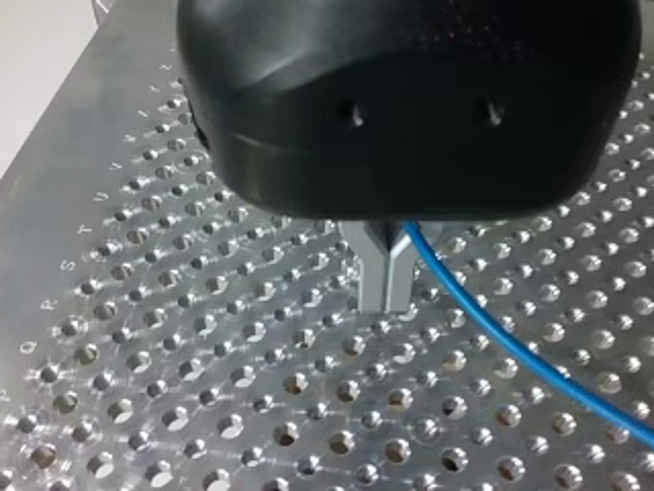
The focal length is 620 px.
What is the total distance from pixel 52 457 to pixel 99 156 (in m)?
0.149

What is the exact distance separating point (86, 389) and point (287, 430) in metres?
0.076

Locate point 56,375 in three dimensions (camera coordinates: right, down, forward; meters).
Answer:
(-0.101, 0.049, 0.234)

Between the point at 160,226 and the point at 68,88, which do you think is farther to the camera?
the point at 68,88

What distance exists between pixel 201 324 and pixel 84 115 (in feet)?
0.467

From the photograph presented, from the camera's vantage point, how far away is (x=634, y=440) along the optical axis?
22.6cm

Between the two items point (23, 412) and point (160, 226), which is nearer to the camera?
point (23, 412)

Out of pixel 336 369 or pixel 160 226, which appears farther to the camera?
pixel 160 226

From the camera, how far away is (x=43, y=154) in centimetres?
30.6

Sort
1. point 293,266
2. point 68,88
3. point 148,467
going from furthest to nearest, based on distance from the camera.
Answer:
1. point 68,88
2. point 293,266
3. point 148,467

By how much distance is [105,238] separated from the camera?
275 mm

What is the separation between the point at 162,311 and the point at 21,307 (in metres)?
0.056

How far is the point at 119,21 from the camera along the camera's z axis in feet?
1.241

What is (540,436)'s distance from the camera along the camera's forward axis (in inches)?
8.88

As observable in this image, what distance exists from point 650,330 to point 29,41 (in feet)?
1.281

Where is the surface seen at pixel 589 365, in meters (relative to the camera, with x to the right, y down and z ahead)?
(0.105, 0.048, 0.245)

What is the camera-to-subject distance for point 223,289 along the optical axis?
26.3 centimetres

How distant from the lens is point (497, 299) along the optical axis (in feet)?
0.863

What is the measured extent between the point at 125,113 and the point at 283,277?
13.3 cm

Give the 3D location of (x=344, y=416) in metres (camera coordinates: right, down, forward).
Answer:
(0.006, 0.063, 0.228)

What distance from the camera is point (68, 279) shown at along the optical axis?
261 mm

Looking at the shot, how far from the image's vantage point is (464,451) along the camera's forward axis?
221mm

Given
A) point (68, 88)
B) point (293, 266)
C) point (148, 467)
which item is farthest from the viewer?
point (68, 88)
